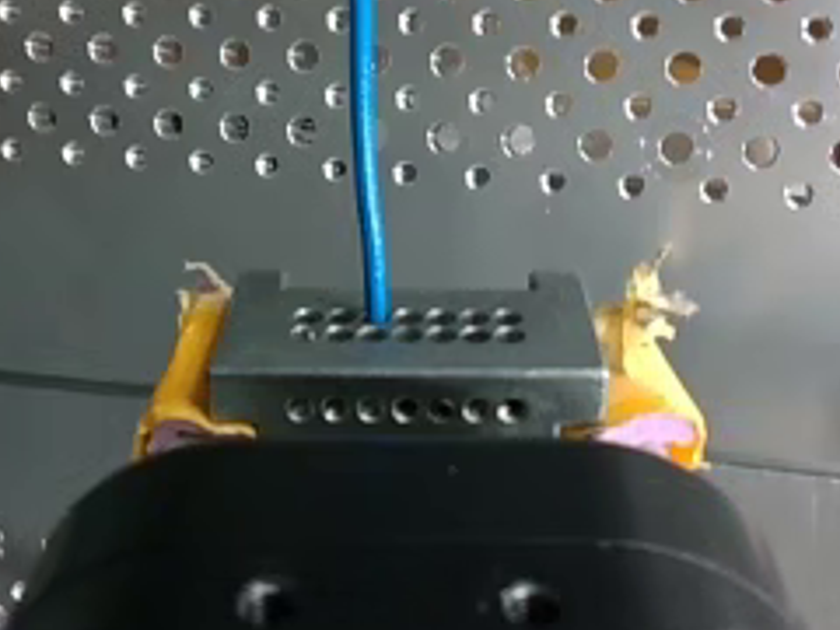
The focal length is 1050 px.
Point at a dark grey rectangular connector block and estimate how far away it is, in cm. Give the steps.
Position in the image: (481, 362)
Opposite edges: (215, 355), (600, 355)
Apparent size = 600 - 215 = 385 px
Real size ~ 4.1 cm
Depth = focal length * real size / apparent size = 1050 * 4.1 / 385 = 11.2 cm
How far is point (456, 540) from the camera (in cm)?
7.9
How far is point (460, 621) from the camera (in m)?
0.072
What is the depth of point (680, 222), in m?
0.269
